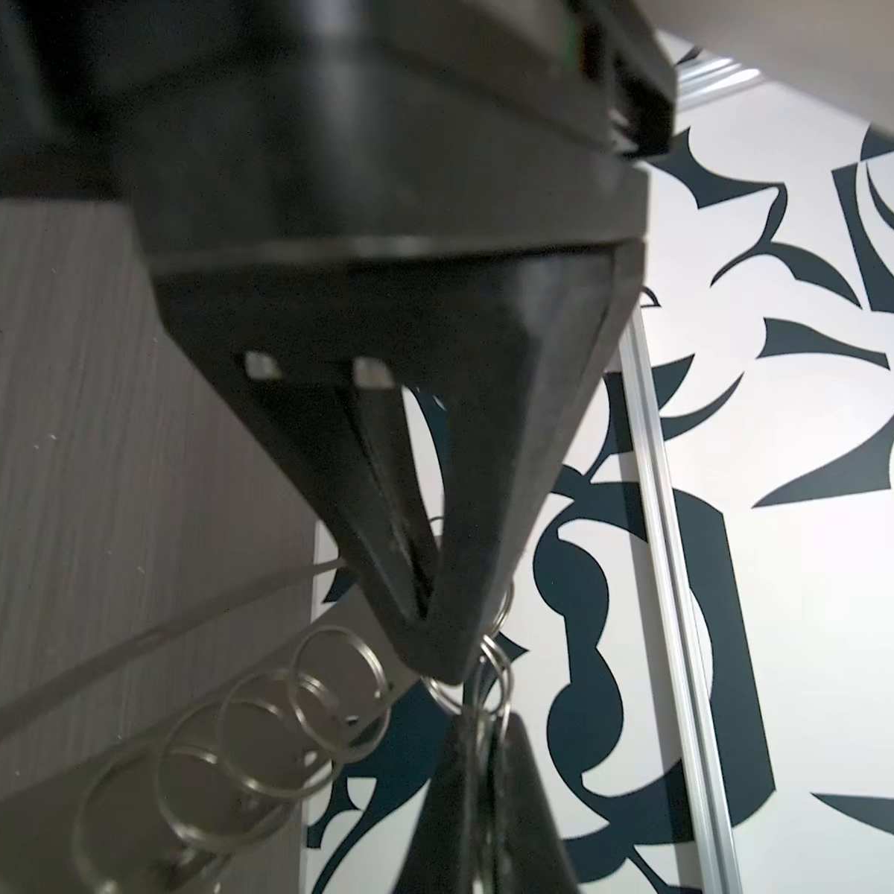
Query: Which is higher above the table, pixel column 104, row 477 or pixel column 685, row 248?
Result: Pixel column 685, row 248 is higher.
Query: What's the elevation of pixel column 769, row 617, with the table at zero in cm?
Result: Its height is 48.1 centimeters.
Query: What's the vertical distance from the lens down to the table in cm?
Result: It's 39.9 centimeters up.
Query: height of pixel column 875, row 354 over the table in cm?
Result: Its height is 61.9 centimeters.
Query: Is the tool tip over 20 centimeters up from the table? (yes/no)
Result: yes
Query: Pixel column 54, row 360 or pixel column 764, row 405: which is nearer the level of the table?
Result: It's pixel column 54, row 360.
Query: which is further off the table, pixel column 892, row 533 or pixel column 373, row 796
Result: Pixel column 892, row 533 is higher.
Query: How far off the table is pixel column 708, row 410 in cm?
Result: Its height is 46.3 centimeters.
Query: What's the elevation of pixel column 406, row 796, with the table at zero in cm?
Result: Its height is 10.0 centimeters.
